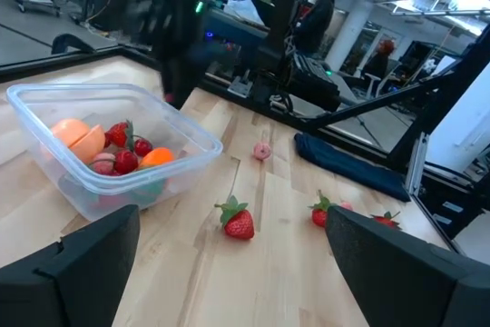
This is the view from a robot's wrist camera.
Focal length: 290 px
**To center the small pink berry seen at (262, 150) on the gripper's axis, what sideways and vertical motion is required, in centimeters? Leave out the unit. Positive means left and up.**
-8.2, -9.1

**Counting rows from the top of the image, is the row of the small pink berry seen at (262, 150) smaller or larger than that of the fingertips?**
smaller

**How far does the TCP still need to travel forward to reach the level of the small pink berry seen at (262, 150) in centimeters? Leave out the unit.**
38.5

